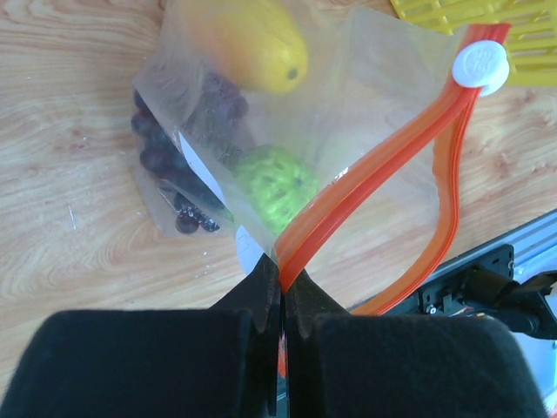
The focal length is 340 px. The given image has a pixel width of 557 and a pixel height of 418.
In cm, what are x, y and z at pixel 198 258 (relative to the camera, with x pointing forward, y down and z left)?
(34.7, 4.7, 8.7)

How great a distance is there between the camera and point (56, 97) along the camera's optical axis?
0.269m

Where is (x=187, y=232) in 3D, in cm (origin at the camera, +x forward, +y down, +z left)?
(33.6, 2.0, 9.5)

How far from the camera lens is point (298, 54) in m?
0.353

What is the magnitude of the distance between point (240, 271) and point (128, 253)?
114 millimetres

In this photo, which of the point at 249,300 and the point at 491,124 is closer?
the point at 249,300

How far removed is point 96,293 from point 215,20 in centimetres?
27.5

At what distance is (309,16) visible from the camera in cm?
34.3

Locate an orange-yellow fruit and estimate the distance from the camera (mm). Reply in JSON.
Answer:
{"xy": [252, 43], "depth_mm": 330}

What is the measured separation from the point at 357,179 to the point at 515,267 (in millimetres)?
603

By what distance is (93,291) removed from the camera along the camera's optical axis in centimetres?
31.2

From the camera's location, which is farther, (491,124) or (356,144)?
(491,124)

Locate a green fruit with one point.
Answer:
(278,183)

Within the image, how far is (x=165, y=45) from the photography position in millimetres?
294

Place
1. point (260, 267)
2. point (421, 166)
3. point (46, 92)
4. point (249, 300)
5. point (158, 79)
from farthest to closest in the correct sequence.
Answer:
point (421, 166)
point (158, 79)
point (46, 92)
point (260, 267)
point (249, 300)

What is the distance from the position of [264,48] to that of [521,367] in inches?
13.92

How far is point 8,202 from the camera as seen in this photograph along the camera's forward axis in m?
0.272

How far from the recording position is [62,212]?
0.946ft

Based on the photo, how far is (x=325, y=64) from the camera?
37.2 cm
